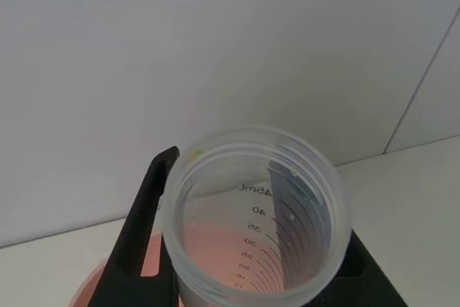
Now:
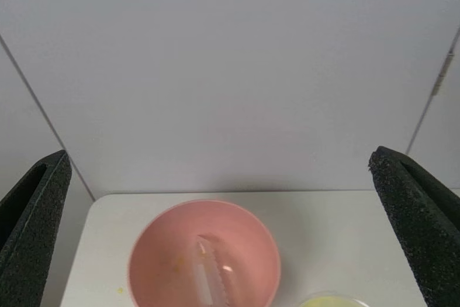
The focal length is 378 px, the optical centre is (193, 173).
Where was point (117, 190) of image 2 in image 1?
out of view
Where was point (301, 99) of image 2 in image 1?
[285, 30]
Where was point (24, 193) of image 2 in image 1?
on the gripper
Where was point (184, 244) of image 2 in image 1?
hidden
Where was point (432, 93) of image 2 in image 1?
out of view
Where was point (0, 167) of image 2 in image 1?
out of view
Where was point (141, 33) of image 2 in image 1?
out of view
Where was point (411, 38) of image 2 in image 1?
out of view
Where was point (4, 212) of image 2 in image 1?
on the gripper
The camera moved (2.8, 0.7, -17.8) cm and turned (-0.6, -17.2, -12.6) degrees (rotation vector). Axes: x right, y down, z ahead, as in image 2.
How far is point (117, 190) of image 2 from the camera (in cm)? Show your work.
In image 1: out of view, so can't triangulate
Depth by eye ≈ 52.9 cm
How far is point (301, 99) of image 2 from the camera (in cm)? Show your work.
In image 1: (285, 30)
Lens distortion: small
Without the rotation = (285, 30) rotated by (0.6, 17.2, 12.6) degrees = (455, 45)
Disparity in x = 455 - 301 = 154 px
Pixels from centre = 455 - 193 = 262 px
Depth = (focal length · move right - pixels from centre · move ahead) / disparity = (378 · 2.8 - 262 · (-17.8)) / 154 = (1058.4 - (-4663.6)) / 154 = 5722 / 154 = 37.2 cm
